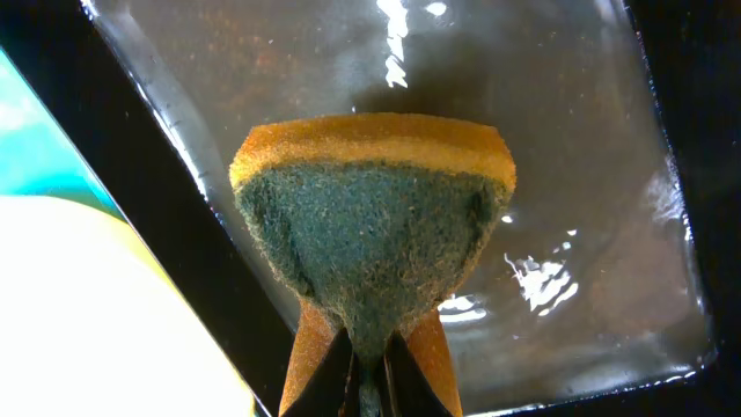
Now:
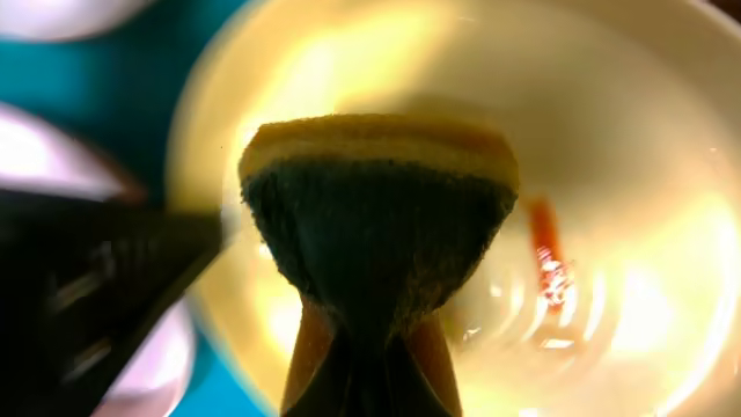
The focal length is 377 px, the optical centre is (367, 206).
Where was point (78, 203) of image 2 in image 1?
moved
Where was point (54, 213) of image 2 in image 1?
moved
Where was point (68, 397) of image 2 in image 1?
out of view
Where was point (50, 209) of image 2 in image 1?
moved
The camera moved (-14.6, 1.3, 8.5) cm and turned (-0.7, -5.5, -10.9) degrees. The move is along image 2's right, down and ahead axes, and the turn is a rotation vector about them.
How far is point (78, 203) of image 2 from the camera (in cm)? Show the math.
Same point in image 1: it moved, so can't triangulate
Depth by eye ≈ 10.9 cm
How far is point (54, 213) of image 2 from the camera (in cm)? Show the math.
Same point in image 1: it moved, so can't triangulate
Depth by eye ≈ 9.5 cm
